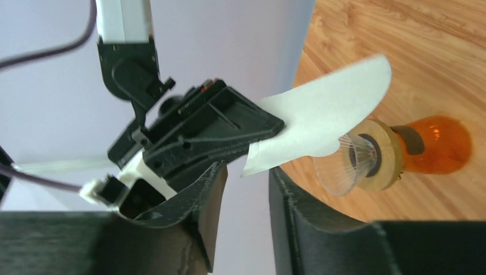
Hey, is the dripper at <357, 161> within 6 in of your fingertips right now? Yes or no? no
